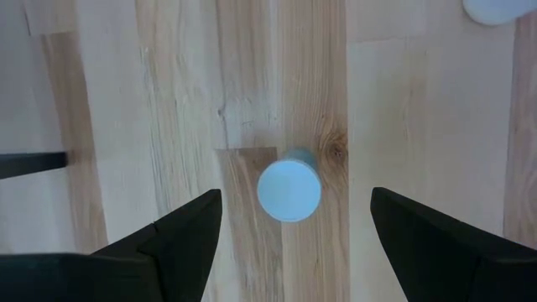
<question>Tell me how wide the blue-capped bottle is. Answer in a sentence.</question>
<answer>The span of the blue-capped bottle from edge to edge is 2.6 cm.</answer>
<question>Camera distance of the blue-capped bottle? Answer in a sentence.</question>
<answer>The range from the camera to the blue-capped bottle is 11.1 cm.</answer>
